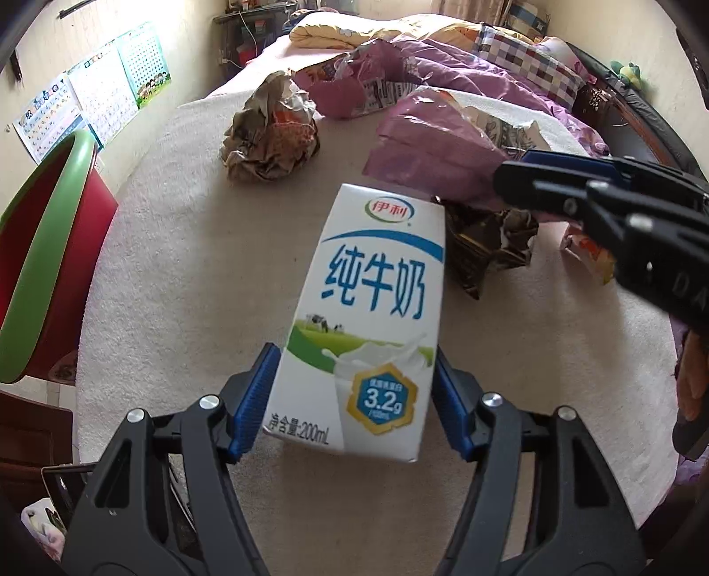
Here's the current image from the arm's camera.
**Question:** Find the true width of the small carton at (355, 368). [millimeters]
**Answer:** about 50 mm

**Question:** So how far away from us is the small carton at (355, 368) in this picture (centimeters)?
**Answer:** about 8.5 cm

